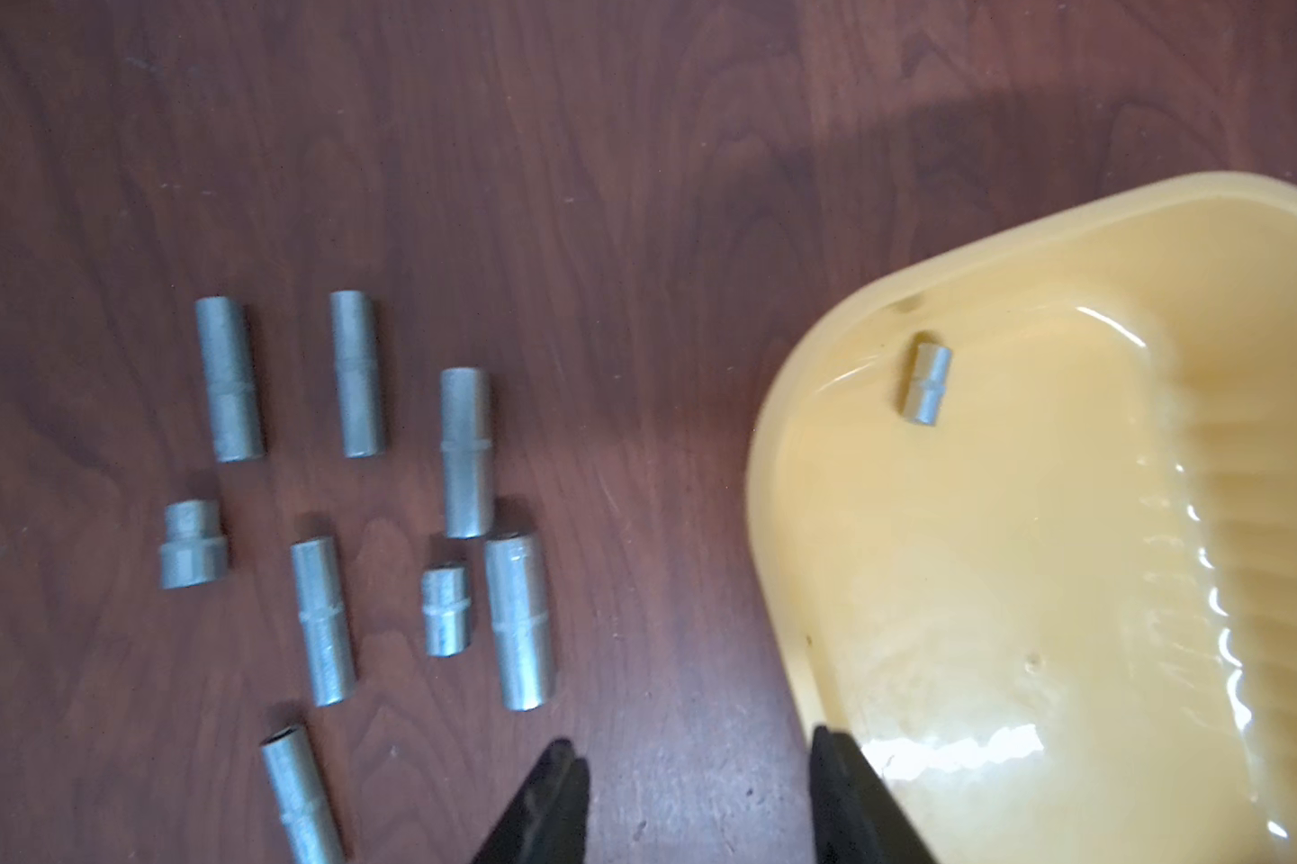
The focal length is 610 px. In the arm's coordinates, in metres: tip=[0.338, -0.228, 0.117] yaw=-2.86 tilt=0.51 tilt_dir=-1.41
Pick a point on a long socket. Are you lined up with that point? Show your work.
Long socket: at (511, 554)
Where the gripper would land: (689, 574)
Offset right in the image ≈ -0.054 m
Offset up in the image ≈ 0.009 m
Image right, in the arm's axes = (cos(yaw), sin(yaw)) = (cos(-2.86), sin(-2.86)) = (-0.961, -0.278)
Image up, in the arm's axes = (-sin(yaw), cos(yaw)) = (0.278, -0.961)
Move = offset right × image right + offset up × image up = -0.054 × (-0.961, -0.278) + 0.009 × (0.278, -0.961) = (0.054, 0.006) m
Target = tip + move = (0.338, -0.228) + (0.054, 0.006) = (0.392, -0.222) m
Length of the move = √(0.054² + 0.006²) = 0.054 m
Lined up (within 0.02 m)? 0.054 ≥ 0.02, so no
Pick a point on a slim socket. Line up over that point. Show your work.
Slim socket: at (313, 554)
Where the gripper would land: (689, 574)
Offset right in the image ≈ -0.115 m
Offset up in the image ≈ 0.009 m
Image right, in the arm's axes = (cos(yaw), sin(yaw)) = (cos(-2.86), sin(-2.86)) = (-0.961, -0.278)
Image up, in the arm's axes = (-sin(yaw), cos(yaw)) = (0.278, -0.961)
Move = offset right × image right + offset up × image up = -0.115 × (-0.961, -0.278) + 0.009 × (0.278, -0.961) = (0.113, 0.023) m
Target = tip + move = (0.338, -0.228) + (0.113, 0.023) = (0.451, -0.205) m
Length of the move = √(0.113² + 0.023²) = 0.115 m
Lined up before the move (within 0.02 m)? 0.115 ≥ 0.02, so no
